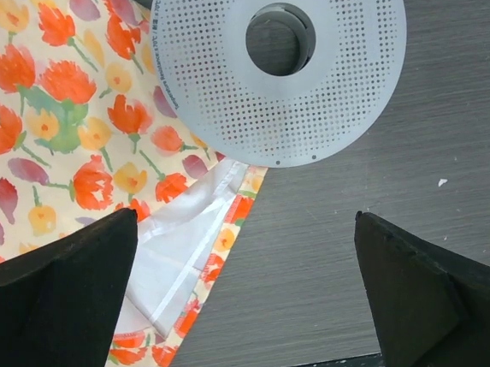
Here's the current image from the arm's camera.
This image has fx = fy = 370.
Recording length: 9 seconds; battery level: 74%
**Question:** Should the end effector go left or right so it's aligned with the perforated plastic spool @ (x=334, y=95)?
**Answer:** right

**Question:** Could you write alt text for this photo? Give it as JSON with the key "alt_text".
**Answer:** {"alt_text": "A round perforated disc with a hole in its centre, partly over floral fabric on a dark wood-grain surface, seen between two gripper fingers."}

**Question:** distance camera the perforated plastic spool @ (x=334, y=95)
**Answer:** around 29.4 centimeters

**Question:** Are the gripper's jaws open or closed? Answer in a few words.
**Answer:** Open, wide apart

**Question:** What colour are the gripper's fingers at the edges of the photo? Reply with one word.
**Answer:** Black

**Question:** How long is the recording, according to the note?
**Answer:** The recording is 9 seconds long.

